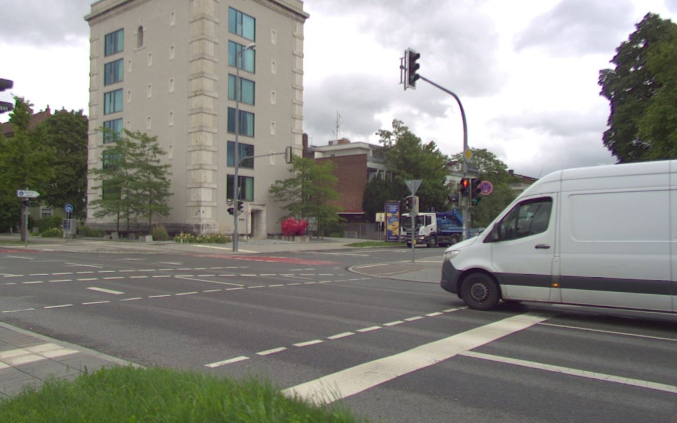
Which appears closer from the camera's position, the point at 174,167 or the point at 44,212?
the point at 174,167

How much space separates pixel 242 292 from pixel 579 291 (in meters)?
7.28

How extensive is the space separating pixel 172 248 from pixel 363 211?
28.7 m

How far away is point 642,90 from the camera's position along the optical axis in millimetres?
31542

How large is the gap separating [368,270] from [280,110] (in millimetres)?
30033

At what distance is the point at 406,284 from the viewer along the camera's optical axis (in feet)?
55.5

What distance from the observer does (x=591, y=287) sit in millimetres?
8883

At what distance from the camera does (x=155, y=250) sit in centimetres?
3505

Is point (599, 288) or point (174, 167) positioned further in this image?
point (174, 167)

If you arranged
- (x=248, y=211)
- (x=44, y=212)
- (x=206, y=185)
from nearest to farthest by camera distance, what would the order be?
(x=206, y=185), (x=248, y=211), (x=44, y=212)

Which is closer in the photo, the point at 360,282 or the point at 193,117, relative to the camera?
the point at 360,282

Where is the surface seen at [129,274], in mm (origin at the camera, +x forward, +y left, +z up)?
(17083, 7102, -2085)

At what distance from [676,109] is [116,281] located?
928 inches

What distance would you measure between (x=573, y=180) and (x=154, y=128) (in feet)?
136

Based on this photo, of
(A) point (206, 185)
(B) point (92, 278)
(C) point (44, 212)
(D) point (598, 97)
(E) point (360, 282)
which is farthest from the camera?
(C) point (44, 212)

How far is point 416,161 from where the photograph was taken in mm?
61568

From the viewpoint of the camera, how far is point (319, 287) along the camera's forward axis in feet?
48.1

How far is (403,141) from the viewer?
63003 mm

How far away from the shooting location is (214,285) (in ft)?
47.0

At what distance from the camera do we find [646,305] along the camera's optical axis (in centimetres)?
845

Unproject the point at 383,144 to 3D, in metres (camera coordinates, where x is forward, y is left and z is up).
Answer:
(65.71, -5.38, 8.15)

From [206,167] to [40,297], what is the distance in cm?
3186

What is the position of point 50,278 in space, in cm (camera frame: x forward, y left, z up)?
(1490, 863, -195)
